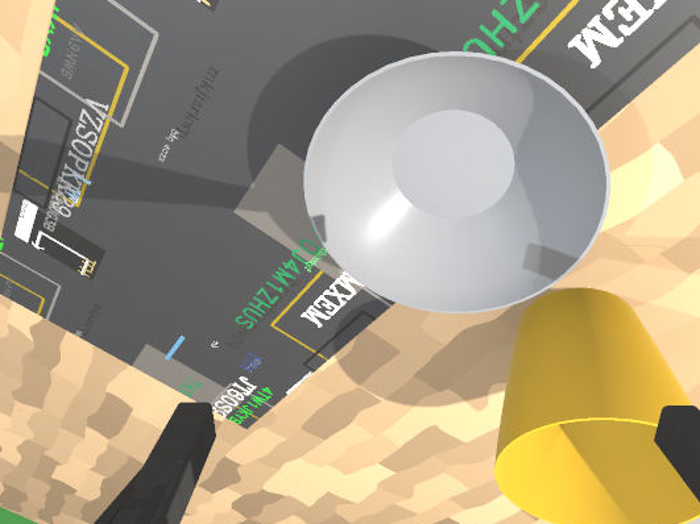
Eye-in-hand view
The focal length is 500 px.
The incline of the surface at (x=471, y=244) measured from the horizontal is 40 degrees.
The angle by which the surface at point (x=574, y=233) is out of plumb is 38 degrees.
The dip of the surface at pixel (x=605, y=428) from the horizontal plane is 81 degrees.
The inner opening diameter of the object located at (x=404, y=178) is 12.1 centimetres.
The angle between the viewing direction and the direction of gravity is 41 degrees.
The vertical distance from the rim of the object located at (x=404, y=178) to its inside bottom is 3.3 centimetres.
